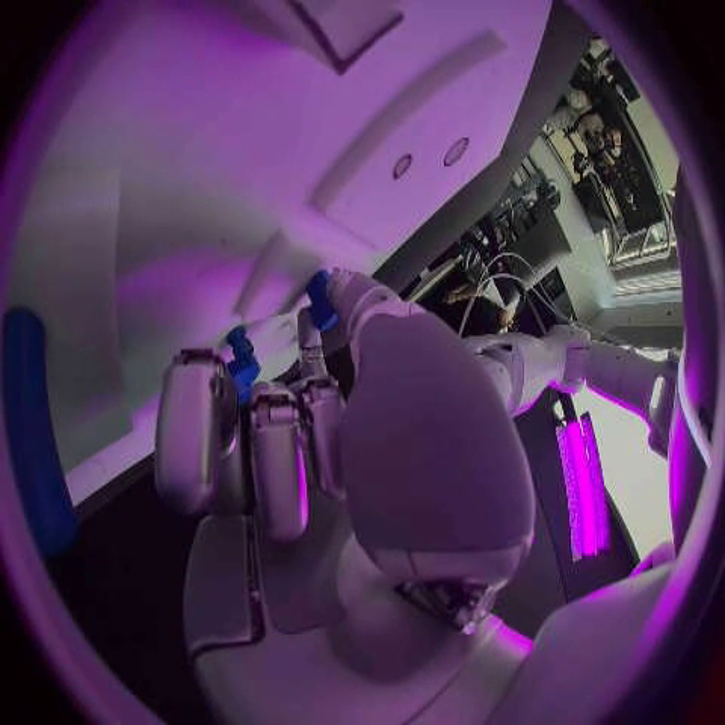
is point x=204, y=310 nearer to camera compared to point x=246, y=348 Yes
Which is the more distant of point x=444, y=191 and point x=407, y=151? Point x=444, y=191
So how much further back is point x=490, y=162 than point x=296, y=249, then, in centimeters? About 5.8 centimetres
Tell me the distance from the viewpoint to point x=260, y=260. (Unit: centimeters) About 8.9 centimetres
